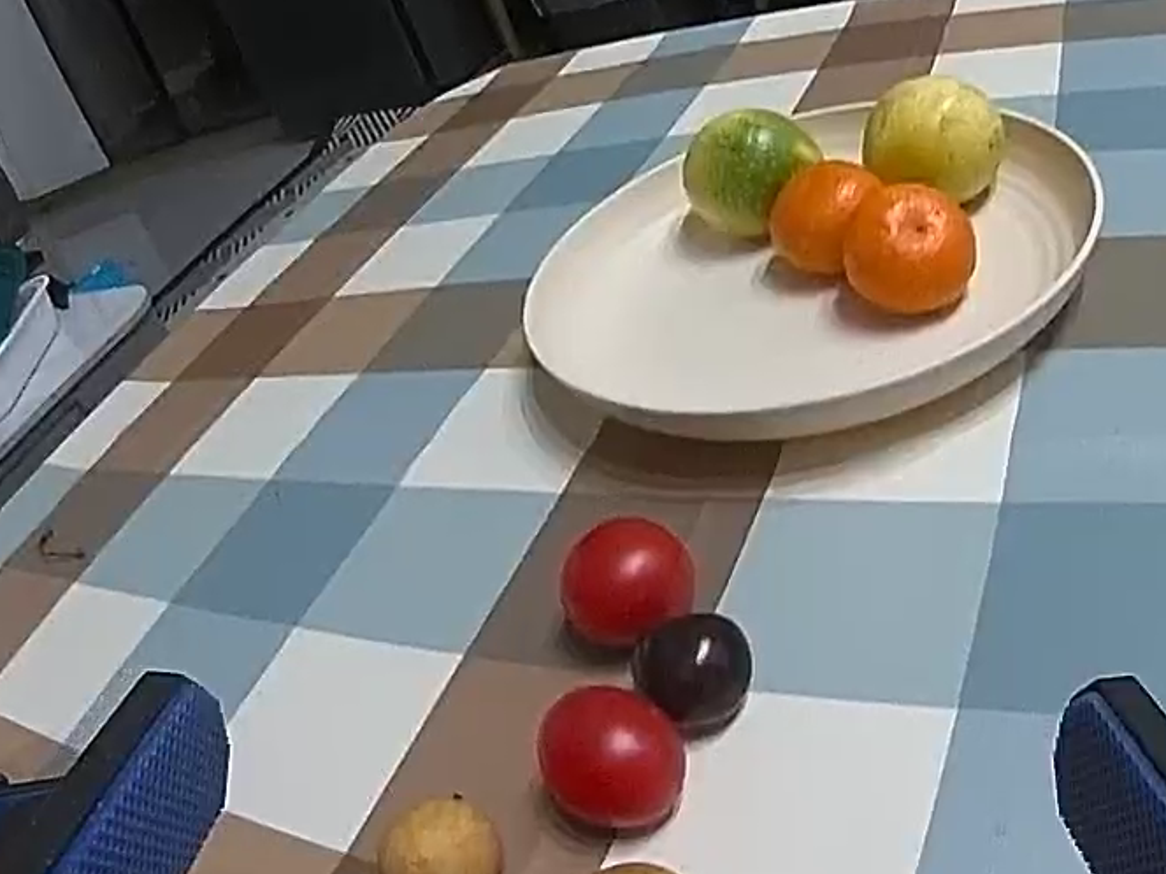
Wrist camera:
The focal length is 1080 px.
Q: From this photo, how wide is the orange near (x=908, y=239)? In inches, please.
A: Roughly 1.7 inches.
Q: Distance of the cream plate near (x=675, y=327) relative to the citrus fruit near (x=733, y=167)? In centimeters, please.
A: It comes to 6.5 centimeters.
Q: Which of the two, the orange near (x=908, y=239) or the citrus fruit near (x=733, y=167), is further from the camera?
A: The citrus fruit is more distant.
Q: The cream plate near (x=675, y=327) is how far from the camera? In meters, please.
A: It's roughly 0.380 meters from the lens.
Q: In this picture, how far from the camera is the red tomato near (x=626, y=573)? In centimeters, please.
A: About 25.8 centimeters from the camera.
